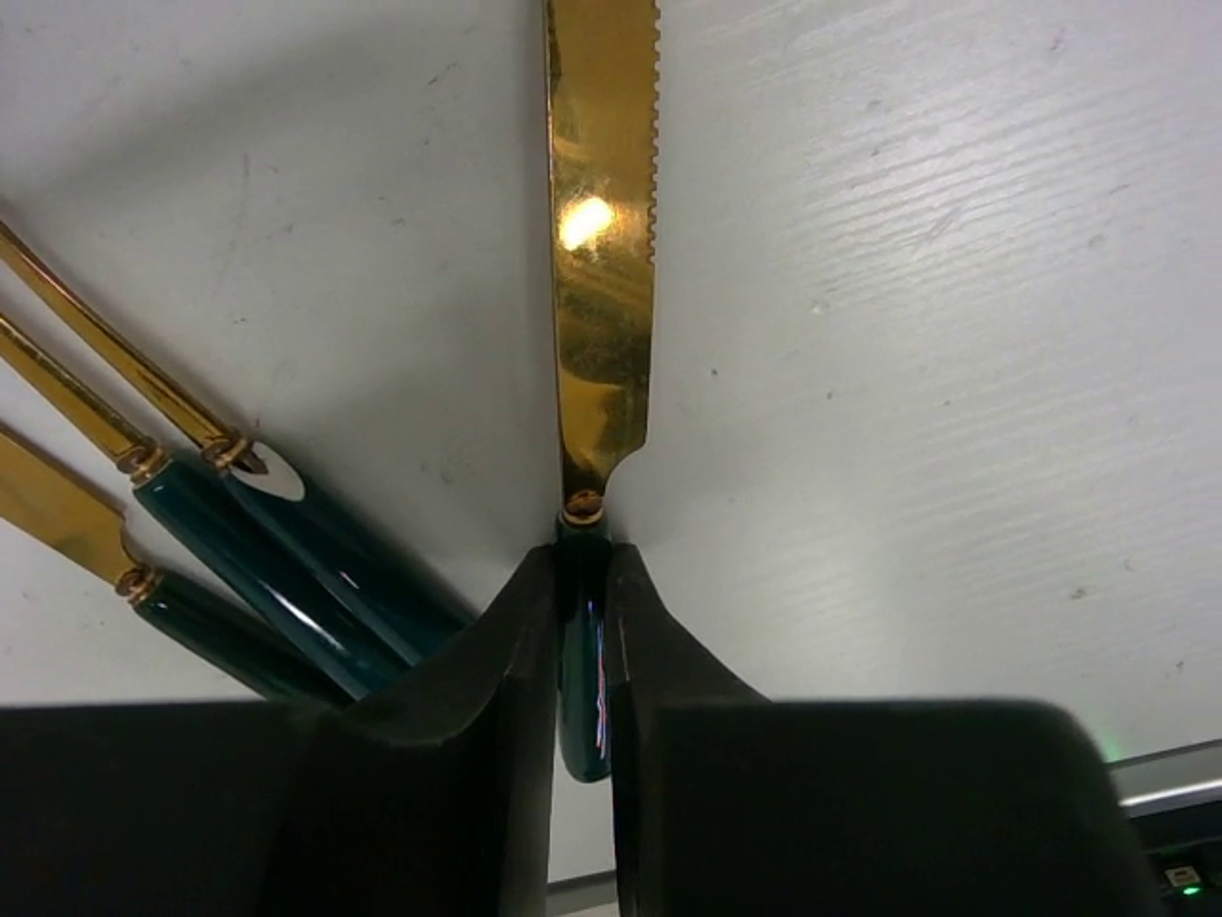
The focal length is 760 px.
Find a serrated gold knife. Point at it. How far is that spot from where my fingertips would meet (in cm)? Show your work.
Where the fingertips would meet: pixel (588, 562), depth ≈ 14.9 cm
Serrated gold knife: pixel (600, 42), depth ≈ 9.3 cm
Ahead = object depth - fingertip depth = 9.3 - 14.9 = -5.6 cm
Right of the fingertips ≈ 0.3 cm
Down from the fingertips ≈ -7.1 cm
Total distance = √(ahead² + right² + down²) = √((-5.6)² + 0.3² + (-7.1)²) = 9.0 cm
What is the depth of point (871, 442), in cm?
13.7
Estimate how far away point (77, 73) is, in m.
0.098
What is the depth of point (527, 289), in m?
0.118
